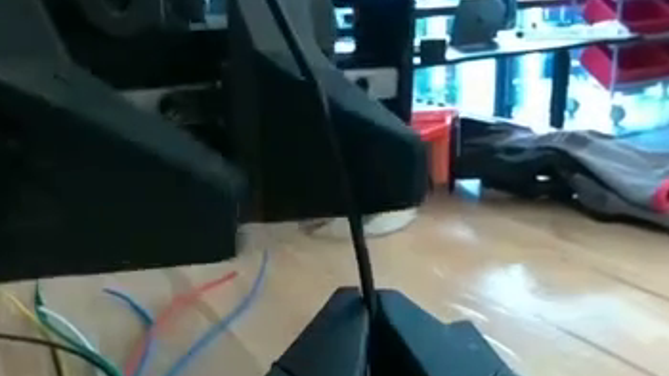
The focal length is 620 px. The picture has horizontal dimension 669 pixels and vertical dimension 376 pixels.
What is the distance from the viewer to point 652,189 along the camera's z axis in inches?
16.02

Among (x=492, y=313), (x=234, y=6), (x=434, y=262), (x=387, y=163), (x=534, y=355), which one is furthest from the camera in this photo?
(x=434, y=262)

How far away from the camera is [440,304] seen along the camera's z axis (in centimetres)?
32.7

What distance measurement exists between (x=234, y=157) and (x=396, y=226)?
11.85 inches

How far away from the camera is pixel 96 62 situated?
0.145m

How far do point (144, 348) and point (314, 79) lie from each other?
0.762 feet

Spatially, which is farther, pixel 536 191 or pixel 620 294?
pixel 536 191

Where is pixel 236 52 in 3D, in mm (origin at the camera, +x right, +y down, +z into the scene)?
(-20, -28, 129)

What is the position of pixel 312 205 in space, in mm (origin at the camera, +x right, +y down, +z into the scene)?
(-4, 3, 111)

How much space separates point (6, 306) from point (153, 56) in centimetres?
26.3

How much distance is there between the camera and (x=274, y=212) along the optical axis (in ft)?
0.392

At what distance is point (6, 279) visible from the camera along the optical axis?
0.110 m

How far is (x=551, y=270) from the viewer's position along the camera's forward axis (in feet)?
1.185

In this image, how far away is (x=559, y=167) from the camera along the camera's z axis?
0.456 meters

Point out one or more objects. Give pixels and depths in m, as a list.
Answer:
- thin black strap (323,115): 0.103 m

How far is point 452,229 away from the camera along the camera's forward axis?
426 millimetres

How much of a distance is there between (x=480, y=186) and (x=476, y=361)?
450 mm

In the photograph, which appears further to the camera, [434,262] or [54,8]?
[434,262]
